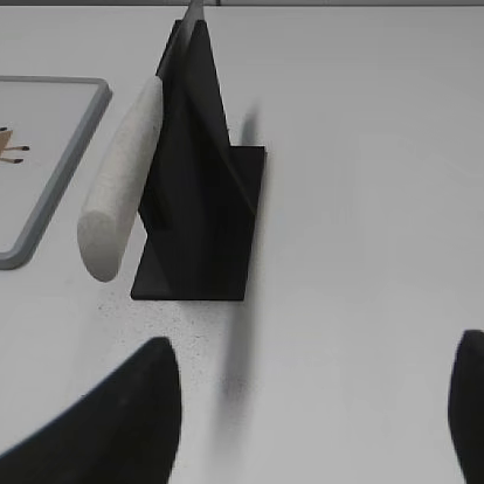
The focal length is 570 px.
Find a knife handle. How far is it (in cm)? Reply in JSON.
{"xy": [109, 209], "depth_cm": 25.0}
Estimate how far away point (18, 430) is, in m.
0.343
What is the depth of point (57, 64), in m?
0.577
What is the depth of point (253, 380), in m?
0.359
